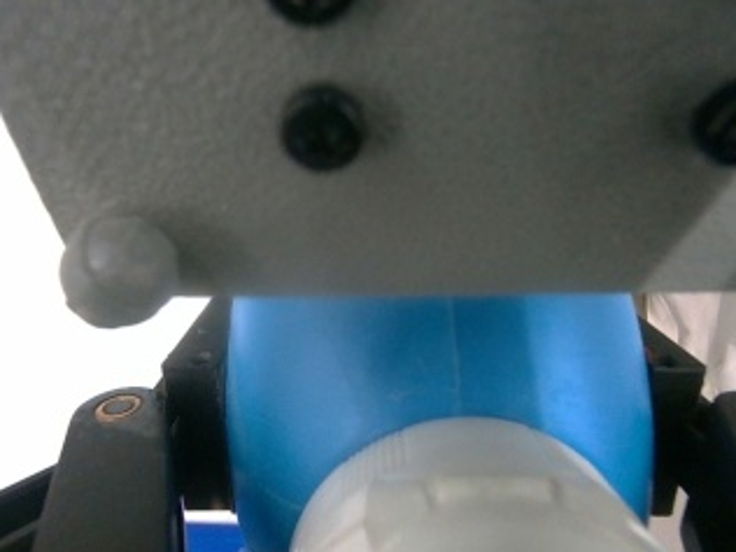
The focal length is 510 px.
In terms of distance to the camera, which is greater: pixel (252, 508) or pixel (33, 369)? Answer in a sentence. That would be pixel (33, 369).
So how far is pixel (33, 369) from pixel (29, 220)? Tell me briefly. About 9.8 centimetres apart.
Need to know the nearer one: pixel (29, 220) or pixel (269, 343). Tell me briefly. Closer: pixel (269, 343)
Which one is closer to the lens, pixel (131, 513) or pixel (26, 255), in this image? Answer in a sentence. Pixel (131, 513) is closer to the camera.
